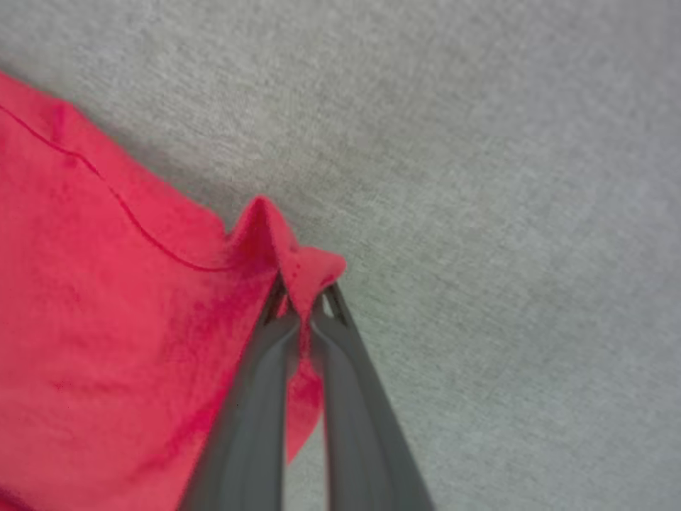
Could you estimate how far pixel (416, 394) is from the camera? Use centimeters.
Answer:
13.9 cm.
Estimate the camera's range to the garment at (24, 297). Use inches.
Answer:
4.2 in.
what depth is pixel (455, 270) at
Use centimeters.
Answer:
12.9 cm.
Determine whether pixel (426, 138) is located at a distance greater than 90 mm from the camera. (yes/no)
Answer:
Yes.
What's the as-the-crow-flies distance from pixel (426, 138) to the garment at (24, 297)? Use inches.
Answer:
5.8 in.
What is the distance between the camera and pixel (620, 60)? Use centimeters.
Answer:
12.3 cm.
